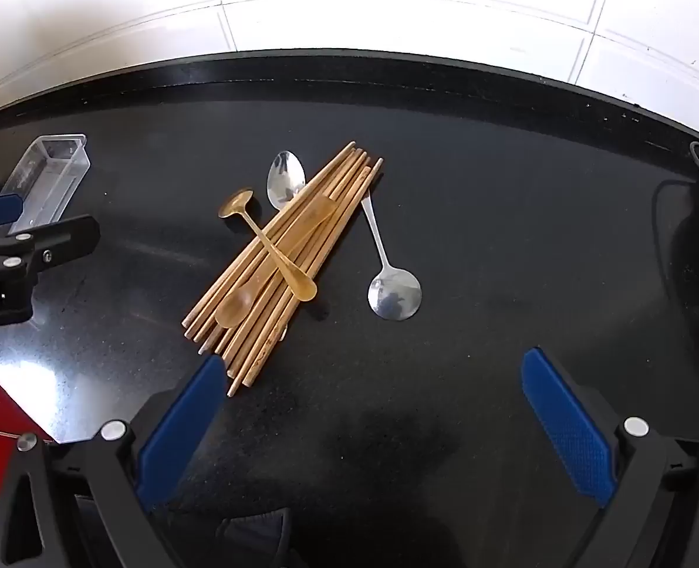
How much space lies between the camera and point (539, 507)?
0.644 ft

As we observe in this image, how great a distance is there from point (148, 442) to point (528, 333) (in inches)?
10.22

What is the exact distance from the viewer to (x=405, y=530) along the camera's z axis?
20.5cm

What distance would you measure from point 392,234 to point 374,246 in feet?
0.06

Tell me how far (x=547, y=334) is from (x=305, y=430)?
197mm

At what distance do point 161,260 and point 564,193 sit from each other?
0.40m

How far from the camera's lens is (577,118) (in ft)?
1.09

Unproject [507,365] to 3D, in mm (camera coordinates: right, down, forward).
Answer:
(116, 63, 246)

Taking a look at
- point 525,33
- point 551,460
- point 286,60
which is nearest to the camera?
point 551,460

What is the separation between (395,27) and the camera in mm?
324

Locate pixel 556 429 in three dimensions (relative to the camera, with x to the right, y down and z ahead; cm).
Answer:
(6.3, 4.7, 9.3)

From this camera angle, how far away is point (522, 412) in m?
0.23

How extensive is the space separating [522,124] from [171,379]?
43.6 centimetres

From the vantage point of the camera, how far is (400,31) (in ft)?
1.07

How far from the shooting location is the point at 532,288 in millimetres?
268

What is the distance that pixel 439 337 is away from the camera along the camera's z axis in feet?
0.86

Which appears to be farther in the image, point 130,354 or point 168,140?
point 168,140

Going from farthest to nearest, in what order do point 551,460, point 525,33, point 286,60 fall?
point 286,60 > point 525,33 > point 551,460

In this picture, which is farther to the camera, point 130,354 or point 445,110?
point 445,110

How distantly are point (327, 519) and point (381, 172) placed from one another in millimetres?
299

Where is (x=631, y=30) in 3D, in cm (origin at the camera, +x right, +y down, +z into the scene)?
(29.7, -26.6, 22.1)

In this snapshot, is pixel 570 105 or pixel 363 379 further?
pixel 570 105

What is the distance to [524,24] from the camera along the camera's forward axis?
0.896ft
